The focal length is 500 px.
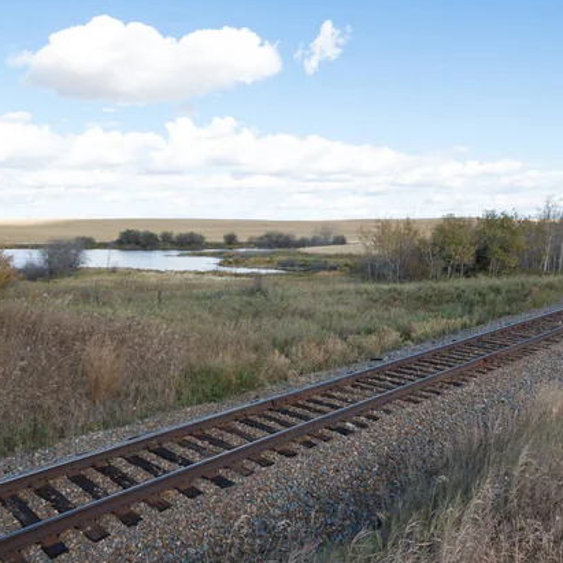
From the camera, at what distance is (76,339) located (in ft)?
30.5

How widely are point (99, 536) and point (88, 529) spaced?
0.48ft

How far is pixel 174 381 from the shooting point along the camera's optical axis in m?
8.92

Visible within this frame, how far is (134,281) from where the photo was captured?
41.3 meters

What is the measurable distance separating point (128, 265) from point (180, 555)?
74.0 m

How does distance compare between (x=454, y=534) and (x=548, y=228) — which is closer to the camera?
(x=454, y=534)

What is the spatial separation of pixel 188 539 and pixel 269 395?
436cm

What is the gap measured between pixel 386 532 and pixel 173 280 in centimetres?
4317

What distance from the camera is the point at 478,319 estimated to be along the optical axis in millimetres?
16830

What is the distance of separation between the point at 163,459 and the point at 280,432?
142 centimetres

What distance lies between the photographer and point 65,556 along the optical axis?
13.7 feet

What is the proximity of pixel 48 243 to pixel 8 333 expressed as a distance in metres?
56.3

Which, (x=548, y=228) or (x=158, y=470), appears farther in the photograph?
(x=548, y=228)

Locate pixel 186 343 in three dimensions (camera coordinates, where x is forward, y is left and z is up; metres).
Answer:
(10.47, 1.96, -1.25)

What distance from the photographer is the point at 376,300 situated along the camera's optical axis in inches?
891

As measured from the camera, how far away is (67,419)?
7378 millimetres

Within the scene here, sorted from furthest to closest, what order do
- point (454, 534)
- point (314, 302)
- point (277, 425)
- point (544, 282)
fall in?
point (544, 282) → point (314, 302) → point (277, 425) → point (454, 534)

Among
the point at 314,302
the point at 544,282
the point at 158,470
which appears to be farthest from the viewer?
the point at 544,282

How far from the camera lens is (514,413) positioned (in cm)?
735

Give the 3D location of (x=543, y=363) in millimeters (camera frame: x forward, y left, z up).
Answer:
(10863, -5396, -1665)

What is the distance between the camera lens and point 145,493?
5.02m

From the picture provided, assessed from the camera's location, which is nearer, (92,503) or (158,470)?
(92,503)

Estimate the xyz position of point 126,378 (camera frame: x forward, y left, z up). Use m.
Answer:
(8.69, 2.65, -1.64)
